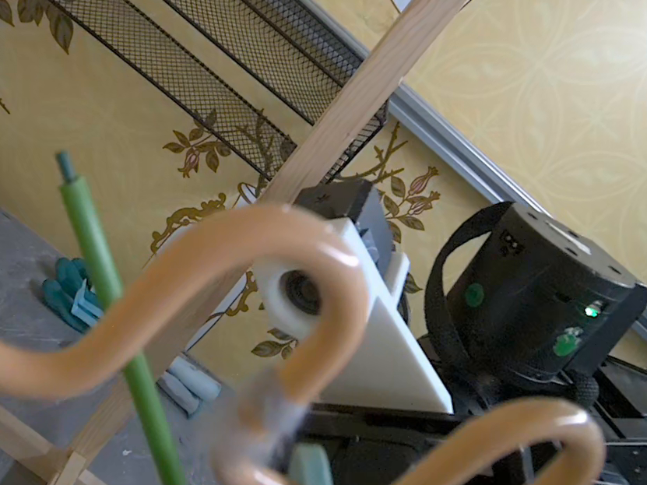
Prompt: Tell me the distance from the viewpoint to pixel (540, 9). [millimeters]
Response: roughly 618 mm

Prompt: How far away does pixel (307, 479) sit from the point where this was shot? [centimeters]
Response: roughly 8.1 cm

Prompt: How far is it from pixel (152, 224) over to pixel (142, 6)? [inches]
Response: roughly 10.1 in

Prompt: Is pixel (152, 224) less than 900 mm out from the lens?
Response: yes

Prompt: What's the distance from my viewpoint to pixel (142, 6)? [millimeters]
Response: roughly 580 mm

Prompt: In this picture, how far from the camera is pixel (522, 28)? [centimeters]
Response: roughly 62.4 cm

